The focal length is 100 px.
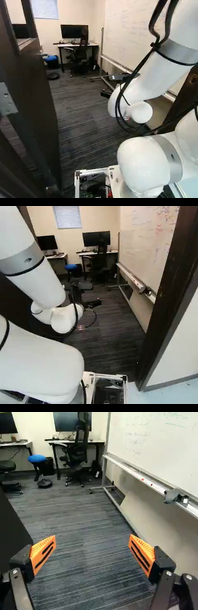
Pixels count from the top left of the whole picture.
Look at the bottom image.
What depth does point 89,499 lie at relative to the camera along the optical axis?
181.3 cm

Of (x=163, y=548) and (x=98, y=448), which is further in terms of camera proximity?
(x=98, y=448)

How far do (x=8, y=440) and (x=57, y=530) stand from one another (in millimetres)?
2527

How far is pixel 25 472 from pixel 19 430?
95.7 centimetres

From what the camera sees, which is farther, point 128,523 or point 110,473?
point 110,473

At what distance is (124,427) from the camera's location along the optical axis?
112.8cm

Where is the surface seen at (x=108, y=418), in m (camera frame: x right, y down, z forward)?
(0.126, -1.259, 1.393)

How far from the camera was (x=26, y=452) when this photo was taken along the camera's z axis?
232.6 cm

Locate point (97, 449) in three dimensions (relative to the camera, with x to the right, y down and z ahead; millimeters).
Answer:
(-61, -1644, 2692)

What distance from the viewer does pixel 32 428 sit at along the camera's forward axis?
2075 millimetres

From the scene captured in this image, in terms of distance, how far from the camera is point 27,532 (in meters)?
0.87

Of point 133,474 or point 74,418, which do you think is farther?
point 74,418

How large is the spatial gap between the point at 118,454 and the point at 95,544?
115.4cm

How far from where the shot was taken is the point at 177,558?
83.2 cm

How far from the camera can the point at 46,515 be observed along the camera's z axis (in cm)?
140.4

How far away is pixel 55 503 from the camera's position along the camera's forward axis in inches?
64.79

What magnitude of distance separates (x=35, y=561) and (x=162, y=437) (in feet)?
3.29

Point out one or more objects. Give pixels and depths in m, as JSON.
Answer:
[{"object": "wheeled whiteboard", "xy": [168, 453], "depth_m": 0.719}, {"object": "table", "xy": [96, 442], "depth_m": 2.292}]
